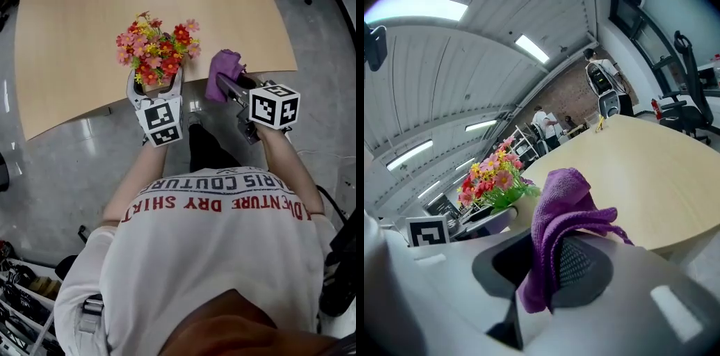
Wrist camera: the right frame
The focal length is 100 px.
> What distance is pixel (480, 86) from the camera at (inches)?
approx. 73.2 in
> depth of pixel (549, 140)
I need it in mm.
approx. 2217 mm
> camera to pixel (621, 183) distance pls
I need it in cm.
approx. 18.3 cm
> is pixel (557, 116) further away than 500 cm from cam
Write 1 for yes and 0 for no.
0
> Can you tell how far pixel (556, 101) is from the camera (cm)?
approx. 316.2 cm
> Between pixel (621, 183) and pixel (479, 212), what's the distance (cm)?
approx. 32.2 cm
